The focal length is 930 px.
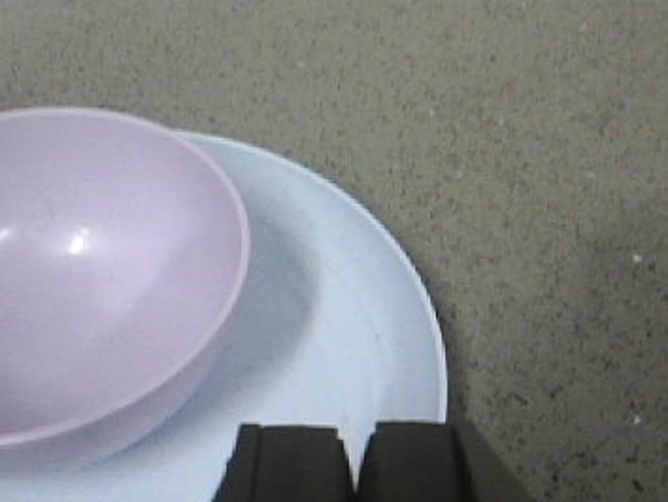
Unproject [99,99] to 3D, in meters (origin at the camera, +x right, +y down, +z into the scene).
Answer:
(-0.106, -0.069, 0.427)

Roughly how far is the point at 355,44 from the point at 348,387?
0.209 metres

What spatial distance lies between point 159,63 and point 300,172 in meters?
0.129

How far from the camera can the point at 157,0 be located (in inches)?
18.96

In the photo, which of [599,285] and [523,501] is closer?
[523,501]

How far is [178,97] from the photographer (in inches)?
16.93

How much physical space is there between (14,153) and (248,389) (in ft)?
0.380

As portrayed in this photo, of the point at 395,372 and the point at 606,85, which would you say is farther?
the point at 606,85

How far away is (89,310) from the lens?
0.328 m

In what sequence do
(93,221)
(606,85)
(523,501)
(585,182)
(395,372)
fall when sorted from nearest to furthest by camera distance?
(523,501)
(395,372)
(93,221)
(585,182)
(606,85)

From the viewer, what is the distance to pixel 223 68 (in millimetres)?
446

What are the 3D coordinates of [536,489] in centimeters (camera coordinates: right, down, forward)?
(6.6, 7.7, 30.4)

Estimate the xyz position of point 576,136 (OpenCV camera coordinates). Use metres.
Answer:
(0.110, -0.052, 0.423)

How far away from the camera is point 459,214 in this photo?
0.387m

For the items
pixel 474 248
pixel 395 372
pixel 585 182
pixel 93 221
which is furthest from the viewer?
pixel 585 182

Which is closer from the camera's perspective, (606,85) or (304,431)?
(304,431)

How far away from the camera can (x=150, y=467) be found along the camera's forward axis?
0.980ft

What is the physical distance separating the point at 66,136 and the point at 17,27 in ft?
0.523

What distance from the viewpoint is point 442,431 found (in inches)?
4.45

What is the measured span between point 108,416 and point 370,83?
244 millimetres

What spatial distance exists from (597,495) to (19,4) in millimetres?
359

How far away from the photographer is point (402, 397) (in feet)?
1.000

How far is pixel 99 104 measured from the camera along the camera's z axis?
16.72 inches
